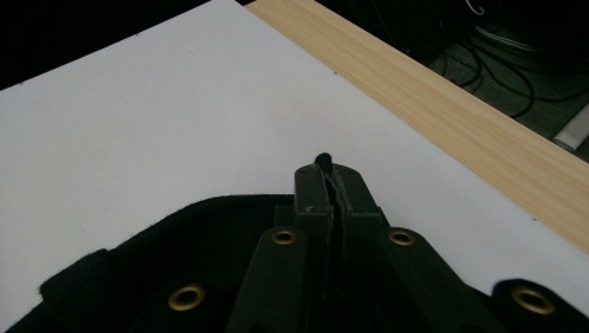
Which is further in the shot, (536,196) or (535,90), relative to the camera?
(535,90)

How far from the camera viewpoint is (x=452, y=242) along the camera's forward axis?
19.9 cm

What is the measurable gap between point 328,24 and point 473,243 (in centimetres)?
30.2

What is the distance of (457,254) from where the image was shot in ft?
0.64

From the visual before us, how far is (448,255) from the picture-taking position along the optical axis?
0.637 ft

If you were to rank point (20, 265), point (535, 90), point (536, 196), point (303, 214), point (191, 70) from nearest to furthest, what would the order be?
point (303, 214) → point (20, 265) → point (536, 196) → point (191, 70) → point (535, 90)

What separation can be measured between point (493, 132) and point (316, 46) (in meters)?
0.21

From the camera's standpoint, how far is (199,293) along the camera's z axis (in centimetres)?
5.7

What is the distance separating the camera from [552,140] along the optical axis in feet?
3.44

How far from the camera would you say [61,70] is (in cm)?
32.3

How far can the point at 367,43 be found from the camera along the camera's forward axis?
354mm

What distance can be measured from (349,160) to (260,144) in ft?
0.24

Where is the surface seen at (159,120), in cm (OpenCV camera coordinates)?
(-12.3, -4.2, 27.4)

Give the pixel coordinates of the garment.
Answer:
[172, 243]

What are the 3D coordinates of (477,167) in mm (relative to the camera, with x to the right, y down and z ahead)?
(156, 1, 256)

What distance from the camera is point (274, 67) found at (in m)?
0.30

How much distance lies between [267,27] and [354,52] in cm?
10.4

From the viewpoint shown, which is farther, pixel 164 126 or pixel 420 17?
pixel 420 17
